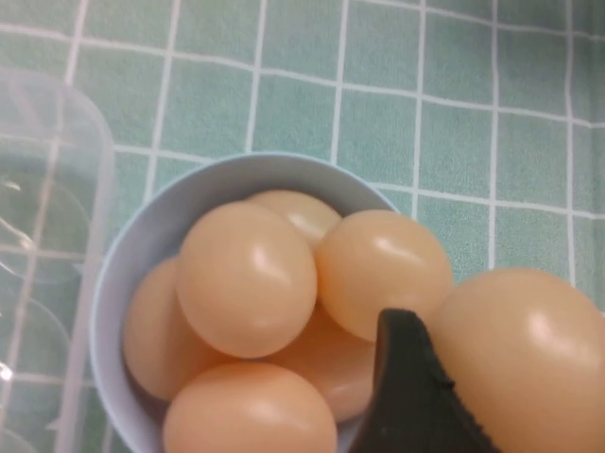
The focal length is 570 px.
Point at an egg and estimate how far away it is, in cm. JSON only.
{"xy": [247, 406], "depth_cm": 16.6}
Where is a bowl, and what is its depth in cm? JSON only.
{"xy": [152, 236], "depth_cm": 20.9}
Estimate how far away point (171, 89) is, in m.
0.253
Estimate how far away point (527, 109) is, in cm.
28.3
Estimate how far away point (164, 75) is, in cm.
25.4
